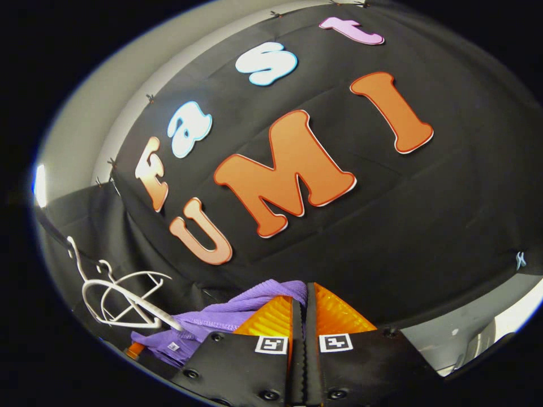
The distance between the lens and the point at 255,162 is 57.5cm.
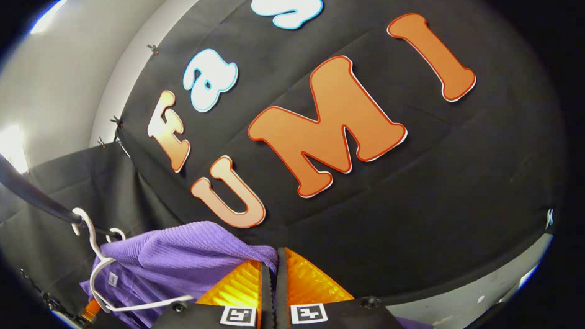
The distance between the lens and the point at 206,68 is 63.1cm.
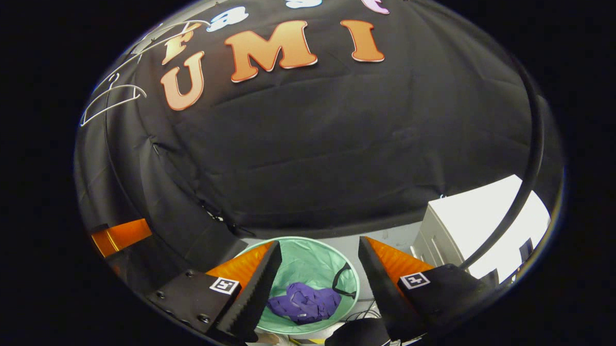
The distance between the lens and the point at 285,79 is 60.1cm.
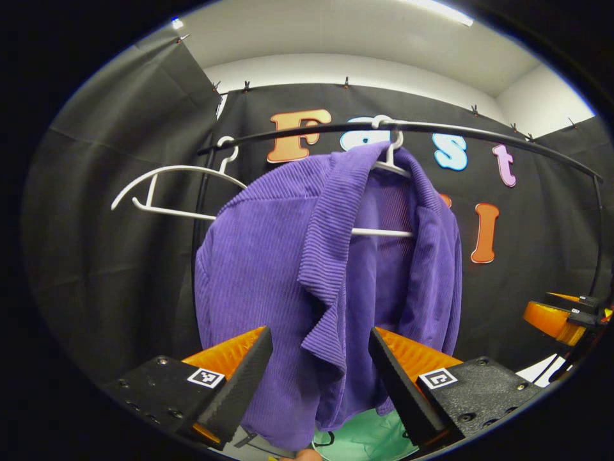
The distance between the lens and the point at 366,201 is 24.3cm.
